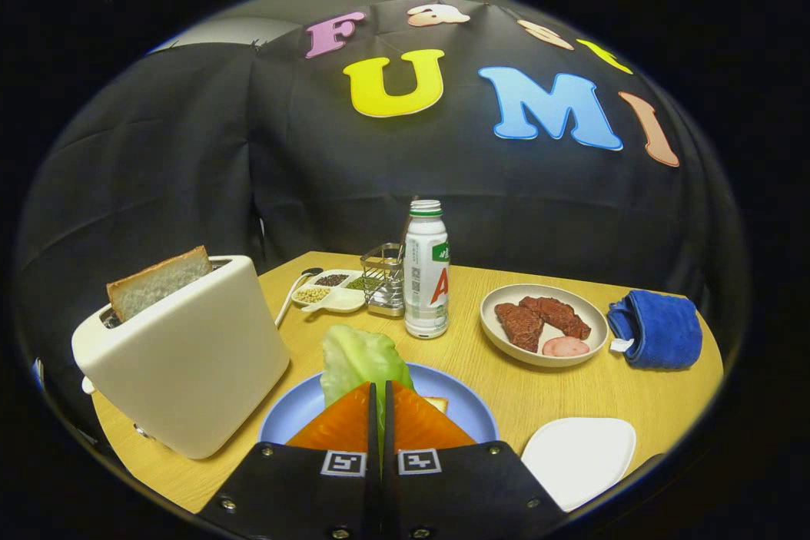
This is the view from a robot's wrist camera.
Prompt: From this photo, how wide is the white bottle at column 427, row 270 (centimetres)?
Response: around 5.7 cm

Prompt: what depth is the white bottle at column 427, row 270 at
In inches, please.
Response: around 11.9 in

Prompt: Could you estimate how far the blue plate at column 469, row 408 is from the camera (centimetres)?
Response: around 20.5 cm

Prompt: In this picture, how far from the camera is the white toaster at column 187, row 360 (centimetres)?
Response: around 15.1 cm

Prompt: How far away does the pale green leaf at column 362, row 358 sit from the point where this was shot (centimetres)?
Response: around 15.6 cm

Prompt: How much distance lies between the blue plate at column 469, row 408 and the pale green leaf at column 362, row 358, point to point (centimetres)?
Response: around 13.6 cm

